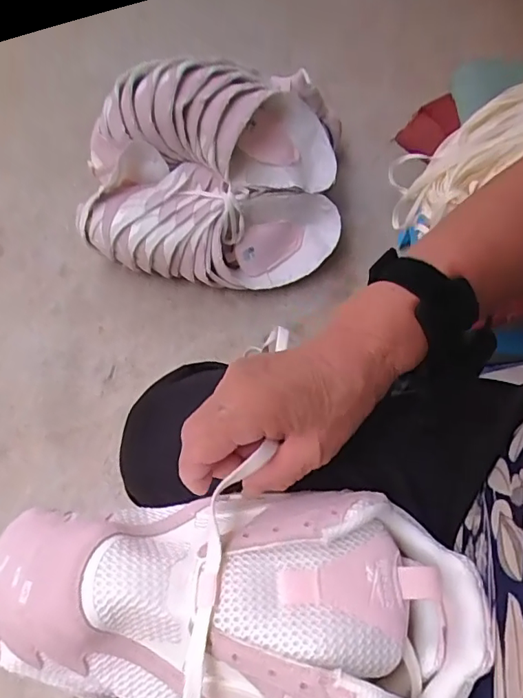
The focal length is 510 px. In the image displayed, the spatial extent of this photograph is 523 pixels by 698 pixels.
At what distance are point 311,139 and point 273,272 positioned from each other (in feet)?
0.748

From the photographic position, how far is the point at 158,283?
2.953 feet

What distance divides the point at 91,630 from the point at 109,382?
0.600m

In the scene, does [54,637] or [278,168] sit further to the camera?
[278,168]

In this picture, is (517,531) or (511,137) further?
(511,137)

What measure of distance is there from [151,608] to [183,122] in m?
0.707

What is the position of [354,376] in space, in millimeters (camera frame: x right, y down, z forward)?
(49, 15, 269)

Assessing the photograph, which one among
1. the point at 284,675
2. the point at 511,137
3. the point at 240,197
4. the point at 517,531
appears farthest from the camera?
the point at 240,197

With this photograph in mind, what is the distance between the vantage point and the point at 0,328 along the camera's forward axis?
2.799 ft

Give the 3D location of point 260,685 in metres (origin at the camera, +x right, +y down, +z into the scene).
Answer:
(0.000, 0.158, 0.241)

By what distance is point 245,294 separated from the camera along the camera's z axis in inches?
34.53

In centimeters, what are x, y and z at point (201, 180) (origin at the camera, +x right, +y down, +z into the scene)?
(-9.4, -26.5, 80.9)

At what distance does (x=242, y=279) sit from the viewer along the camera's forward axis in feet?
2.894

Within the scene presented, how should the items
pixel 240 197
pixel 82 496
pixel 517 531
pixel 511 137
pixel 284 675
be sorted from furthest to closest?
pixel 240 197 → pixel 82 496 → pixel 511 137 → pixel 517 531 → pixel 284 675

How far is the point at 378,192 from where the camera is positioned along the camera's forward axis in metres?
0.914

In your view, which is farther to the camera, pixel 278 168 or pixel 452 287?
pixel 278 168

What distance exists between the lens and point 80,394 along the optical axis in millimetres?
814

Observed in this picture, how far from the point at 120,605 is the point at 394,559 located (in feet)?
0.459

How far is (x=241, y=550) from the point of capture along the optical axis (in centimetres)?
26.9

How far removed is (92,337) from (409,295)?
2.268 ft

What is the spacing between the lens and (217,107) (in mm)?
757

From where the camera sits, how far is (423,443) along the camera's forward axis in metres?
0.319

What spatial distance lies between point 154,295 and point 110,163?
0.223 meters
